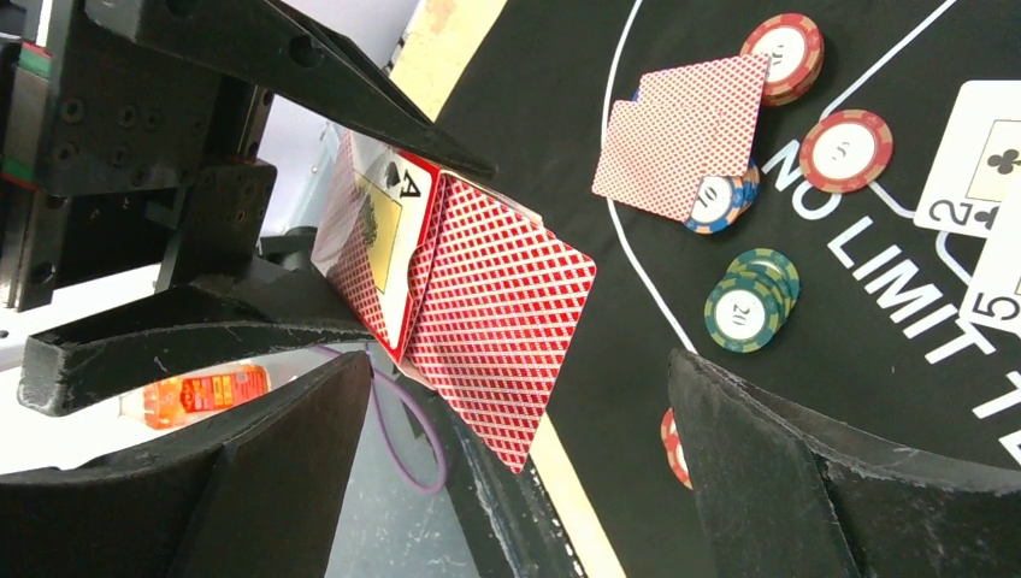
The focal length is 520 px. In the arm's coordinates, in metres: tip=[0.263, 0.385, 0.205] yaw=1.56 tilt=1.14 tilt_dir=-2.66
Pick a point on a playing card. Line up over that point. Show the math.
Playing card: pixel (977, 165)
Where the gripper would land: (513, 388)
Error right in the picture ≈ 0.092 m
Error up in the picture ≈ 0.089 m
Picture right, in the arm's axes = (cos(yaw), sin(yaw)) = (cos(1.56), sin(1.56)) = (0.011, 1.000)
Picture up, in the arm's axes = (-sin(yaw), cos(yaw)) = (-1.000, 0.011)
Move = error right * picture right + error up * picture up = 0.092 * (0.011, 1.000) + 0.089 * (-1.000, 0.011) = (-0.088, 0.093) m
Target = tip + move = (0.263, 0.385) + (-0.088, 0.093) = (0.175, 0.478) m
Distance to move = sqrt((-0.088)^2 + 0.093^2) = 0.128 m
Lined up before the move (within 0.02 m)? 0.128 >= 0.02, so no
